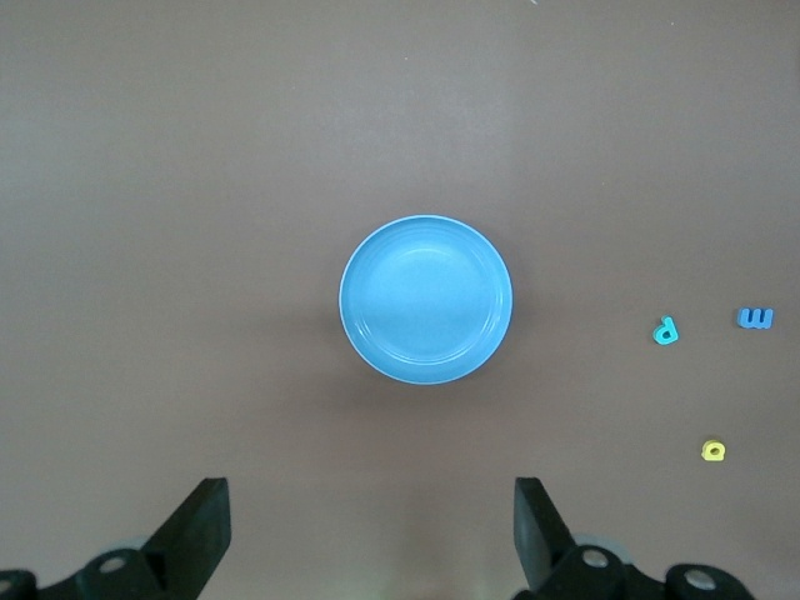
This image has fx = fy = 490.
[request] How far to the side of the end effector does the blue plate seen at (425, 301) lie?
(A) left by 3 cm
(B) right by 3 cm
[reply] B
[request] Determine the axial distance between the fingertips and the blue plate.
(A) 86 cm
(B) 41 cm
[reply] B
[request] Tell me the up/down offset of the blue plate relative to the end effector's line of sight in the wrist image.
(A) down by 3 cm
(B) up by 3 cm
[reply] B
